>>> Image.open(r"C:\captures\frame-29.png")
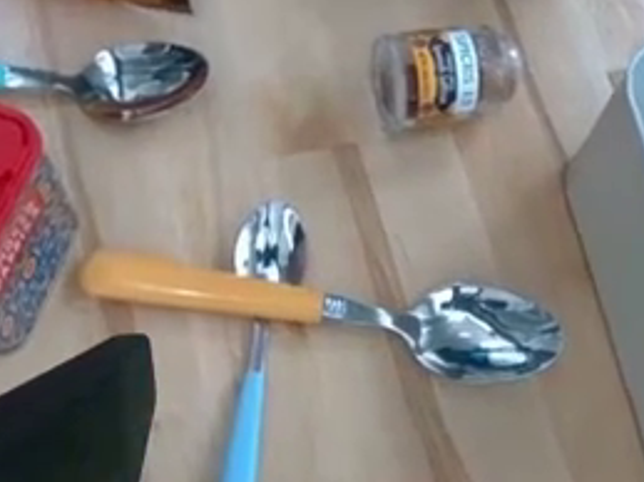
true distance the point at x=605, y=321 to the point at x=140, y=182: 0.21 m
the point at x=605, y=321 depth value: 0.35 m
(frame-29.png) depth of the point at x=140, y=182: 0.34 m
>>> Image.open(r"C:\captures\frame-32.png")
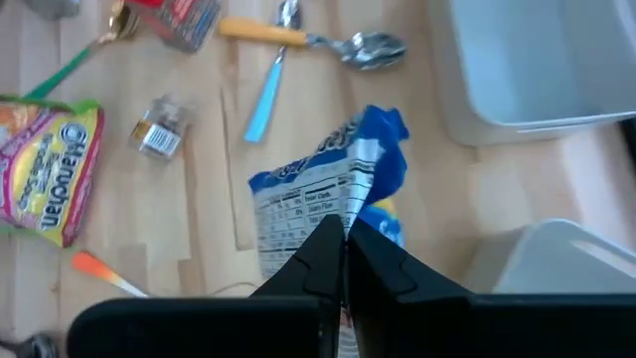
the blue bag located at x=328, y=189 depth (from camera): 0.12 m
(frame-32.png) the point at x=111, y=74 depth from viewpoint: 0.34 m
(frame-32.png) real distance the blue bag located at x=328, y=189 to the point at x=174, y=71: 0.29 m
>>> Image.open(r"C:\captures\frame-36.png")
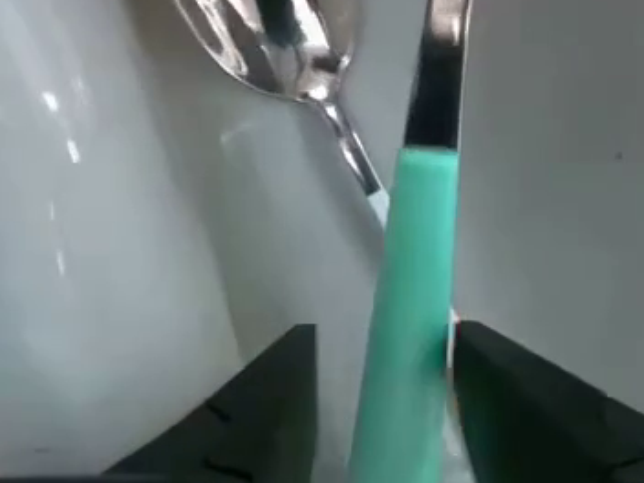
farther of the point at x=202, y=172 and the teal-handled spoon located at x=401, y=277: the point at x=202, y=172
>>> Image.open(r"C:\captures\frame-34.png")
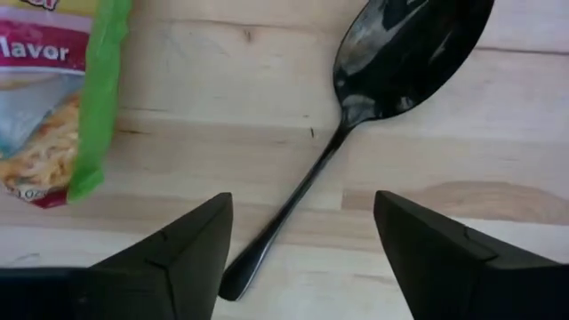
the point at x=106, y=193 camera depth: 0.17 m
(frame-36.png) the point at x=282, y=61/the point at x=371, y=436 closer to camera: the point at x=371, y=436
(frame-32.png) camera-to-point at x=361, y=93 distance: 0.32 m
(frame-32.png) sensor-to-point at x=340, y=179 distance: 0.11 m
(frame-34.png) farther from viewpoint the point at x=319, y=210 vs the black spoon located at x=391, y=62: the point at x=319, y=210
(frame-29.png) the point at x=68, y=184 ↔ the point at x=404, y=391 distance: 0.16 m
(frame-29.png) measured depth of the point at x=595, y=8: 0.40 m
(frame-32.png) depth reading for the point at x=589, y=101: 0.28 m
